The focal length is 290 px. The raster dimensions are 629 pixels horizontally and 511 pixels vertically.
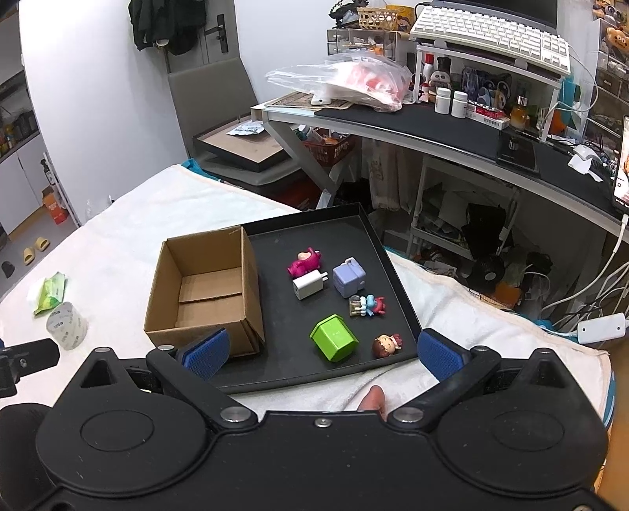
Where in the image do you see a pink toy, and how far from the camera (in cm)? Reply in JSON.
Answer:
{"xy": [305, 261], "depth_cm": 49.9}

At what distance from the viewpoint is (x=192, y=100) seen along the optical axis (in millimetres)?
914

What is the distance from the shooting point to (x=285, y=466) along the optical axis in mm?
42

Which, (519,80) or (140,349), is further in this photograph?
(519,80)

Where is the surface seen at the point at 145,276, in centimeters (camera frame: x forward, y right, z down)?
(52.9, -37.2, 3.7)

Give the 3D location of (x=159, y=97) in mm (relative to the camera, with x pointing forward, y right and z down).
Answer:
(1420, -1031, -1010)

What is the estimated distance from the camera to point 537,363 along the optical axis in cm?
6.8

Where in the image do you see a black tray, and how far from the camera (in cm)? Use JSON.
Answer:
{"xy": [299, 377], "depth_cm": 36.6}

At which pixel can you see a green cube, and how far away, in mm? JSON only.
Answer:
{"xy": [334, 338], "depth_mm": 379}

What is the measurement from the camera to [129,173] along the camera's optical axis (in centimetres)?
147.8

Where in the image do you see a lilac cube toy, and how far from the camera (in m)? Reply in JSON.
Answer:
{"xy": [348, 275], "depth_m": 0.458}

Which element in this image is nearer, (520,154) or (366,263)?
(520,154)

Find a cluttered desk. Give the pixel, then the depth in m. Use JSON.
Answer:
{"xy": [432, 126], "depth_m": 0.457}

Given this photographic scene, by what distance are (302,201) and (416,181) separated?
0.414 metres

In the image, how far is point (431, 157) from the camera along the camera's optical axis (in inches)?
27.35

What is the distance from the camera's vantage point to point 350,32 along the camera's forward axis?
2.006 ft

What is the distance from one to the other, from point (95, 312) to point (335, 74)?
0.684 meters

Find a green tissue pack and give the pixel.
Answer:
(49, 293)

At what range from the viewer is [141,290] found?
0.502 metres

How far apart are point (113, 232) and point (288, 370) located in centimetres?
64.0

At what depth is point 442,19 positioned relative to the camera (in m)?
0.429

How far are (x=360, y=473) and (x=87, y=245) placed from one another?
2.938 feet

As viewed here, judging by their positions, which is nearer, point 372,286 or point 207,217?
point 372,286
